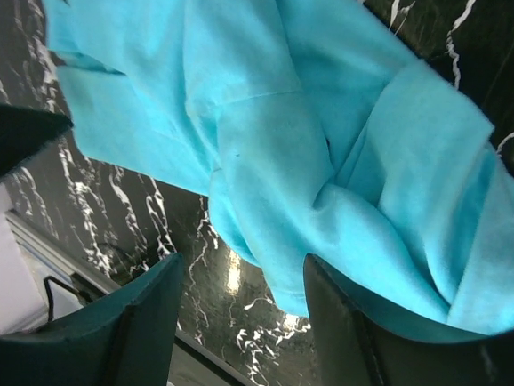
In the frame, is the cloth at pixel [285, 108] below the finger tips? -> No
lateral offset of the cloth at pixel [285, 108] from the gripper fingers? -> Right by 2.0 cm
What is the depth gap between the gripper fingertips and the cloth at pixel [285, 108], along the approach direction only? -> ~6.1 cm
